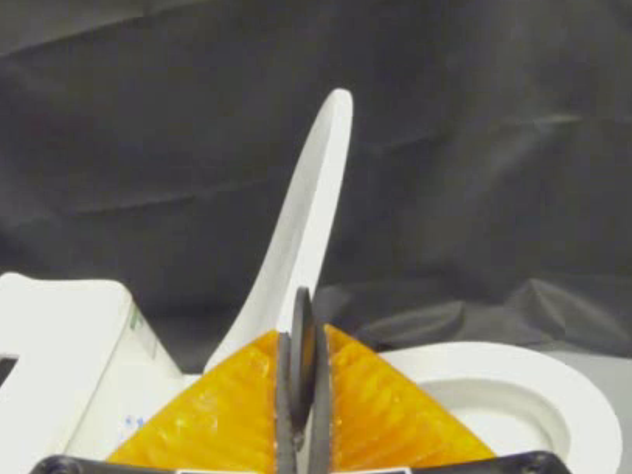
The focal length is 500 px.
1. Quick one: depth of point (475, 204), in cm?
105 cm.
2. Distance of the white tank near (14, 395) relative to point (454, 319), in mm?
1057 mm.
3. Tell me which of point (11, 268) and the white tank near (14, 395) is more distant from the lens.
Point (11, 268).
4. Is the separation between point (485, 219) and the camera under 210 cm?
Yes.
